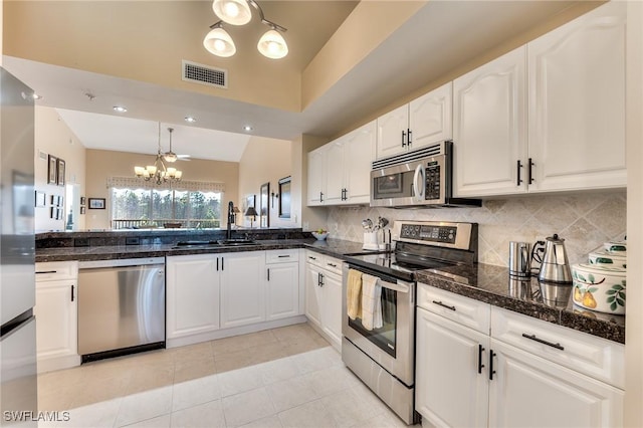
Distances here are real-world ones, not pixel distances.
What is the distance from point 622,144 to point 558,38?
58 centimetres

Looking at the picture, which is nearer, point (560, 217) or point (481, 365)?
point (481, 365)

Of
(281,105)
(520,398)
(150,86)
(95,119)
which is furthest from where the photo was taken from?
(95,119)

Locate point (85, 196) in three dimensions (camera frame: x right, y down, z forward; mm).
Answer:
(-6147, -459, 7133)

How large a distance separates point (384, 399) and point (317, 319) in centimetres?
116

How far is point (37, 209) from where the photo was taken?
14.5ft

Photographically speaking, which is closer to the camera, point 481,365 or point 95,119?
point 481,365

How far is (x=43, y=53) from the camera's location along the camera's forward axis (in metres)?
2.00

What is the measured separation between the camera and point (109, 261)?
2.34 metres

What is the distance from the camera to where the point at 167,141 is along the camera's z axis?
7.16 metres

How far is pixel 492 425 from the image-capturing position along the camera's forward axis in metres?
1.25

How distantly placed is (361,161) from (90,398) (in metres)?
2.81

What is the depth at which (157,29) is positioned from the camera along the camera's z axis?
2.32m

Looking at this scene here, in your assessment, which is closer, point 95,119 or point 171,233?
point 171,233

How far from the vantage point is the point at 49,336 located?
2.19 m

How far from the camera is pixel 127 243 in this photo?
111 inches

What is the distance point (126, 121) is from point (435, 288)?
712 cm

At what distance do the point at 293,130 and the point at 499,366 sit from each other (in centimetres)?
320

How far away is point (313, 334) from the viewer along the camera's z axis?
293cm

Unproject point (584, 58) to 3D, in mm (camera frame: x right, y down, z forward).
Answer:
(1147, -678, 1193)

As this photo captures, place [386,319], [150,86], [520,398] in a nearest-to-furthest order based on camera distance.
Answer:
[520,398] → [386,319] → [150,86]

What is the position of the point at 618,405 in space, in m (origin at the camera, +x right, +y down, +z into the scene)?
(0.98, 0.63, 0.90)

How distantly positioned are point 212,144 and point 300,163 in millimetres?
4783
